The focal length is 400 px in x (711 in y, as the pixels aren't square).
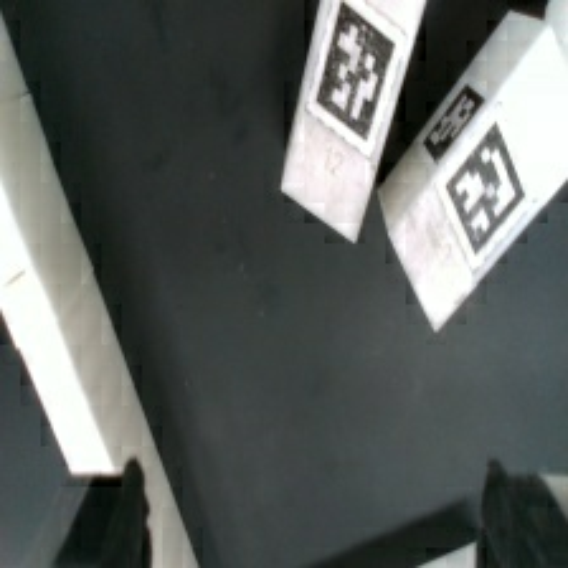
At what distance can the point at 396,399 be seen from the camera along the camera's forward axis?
196mm

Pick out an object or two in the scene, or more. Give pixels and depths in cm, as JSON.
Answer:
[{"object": "neighbour leg", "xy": [472, 181], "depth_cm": 14.0}, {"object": "white strip", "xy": [64, 282], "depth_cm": 17.0}, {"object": "tag-up leg", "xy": [351, 105], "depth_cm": 13.7}]

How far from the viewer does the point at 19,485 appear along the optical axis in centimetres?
22.2

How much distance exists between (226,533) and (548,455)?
0.548 ft

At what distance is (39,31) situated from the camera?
0.16 metres

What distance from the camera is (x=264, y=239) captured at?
18.1 cm

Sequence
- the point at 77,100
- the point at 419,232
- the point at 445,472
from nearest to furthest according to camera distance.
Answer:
the point at 419,232 < the point at 77,100 < the point at 445,472

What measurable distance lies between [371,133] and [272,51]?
48 mm

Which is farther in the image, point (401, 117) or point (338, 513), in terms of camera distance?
point (338, 513)

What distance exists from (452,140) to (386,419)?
0.289 feet

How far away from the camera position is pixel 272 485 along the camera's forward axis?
0.697 feet

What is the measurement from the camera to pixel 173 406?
0.20 meters

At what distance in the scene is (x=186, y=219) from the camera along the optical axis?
7.09 inches

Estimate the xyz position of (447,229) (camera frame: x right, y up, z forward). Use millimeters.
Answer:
(57, 10, 145)

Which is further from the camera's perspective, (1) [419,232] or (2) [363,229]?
(2) [363,229]

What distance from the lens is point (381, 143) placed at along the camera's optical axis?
0.454 feet

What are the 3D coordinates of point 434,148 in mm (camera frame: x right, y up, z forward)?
(55, 28, 150)

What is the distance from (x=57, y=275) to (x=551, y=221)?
0.687 ft
